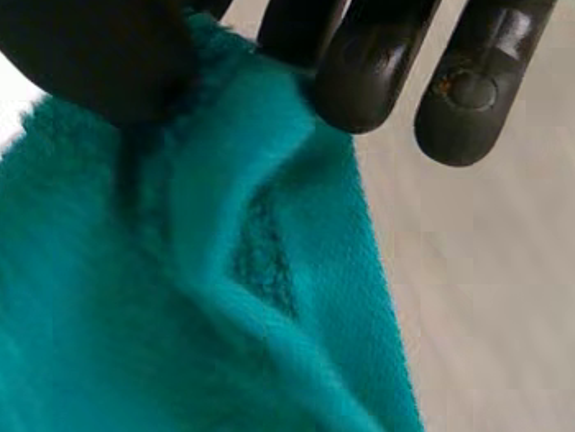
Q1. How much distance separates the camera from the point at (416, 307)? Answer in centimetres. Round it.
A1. The point at (416, 307) lies at roughly 61 centimetres from the camera.

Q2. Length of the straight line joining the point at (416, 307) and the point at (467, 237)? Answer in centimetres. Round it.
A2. The point at (467, 237) lies at a distance from the point at (416, 307) of about 8 centimetres.

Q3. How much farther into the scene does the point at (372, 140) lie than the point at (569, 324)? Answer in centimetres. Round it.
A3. The difference in camera distance, the point at (372, 140) minus the point at (569, 324), is 9 centimetres.

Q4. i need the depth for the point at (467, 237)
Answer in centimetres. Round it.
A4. From where the picture was taken, the point at (467, 237) is about 60 centimetres away.

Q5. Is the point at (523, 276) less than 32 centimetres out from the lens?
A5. no

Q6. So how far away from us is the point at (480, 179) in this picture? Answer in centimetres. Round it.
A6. The distance between the lens and the point at (480, 179) is 61 centimetres.

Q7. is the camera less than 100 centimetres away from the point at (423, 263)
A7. yes

